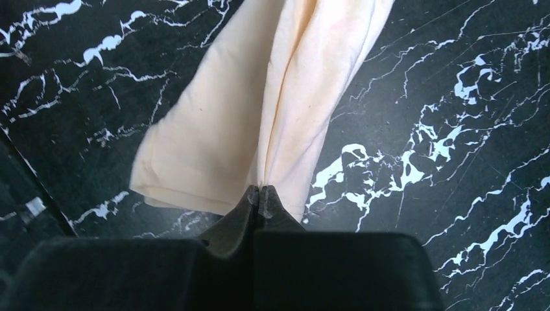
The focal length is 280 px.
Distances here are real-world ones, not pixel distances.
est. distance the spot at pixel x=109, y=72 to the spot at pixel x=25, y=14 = 62 mm
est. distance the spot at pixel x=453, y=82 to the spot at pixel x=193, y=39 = 212 mm
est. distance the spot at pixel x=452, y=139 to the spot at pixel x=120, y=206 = 268 mm
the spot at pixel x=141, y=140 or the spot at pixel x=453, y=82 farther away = The spot at pixel x=453, y=82
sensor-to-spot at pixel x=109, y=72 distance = 194 mm
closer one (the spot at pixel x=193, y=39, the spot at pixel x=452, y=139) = The spot at pixel x=193, y=39
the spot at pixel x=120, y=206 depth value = 200 mm
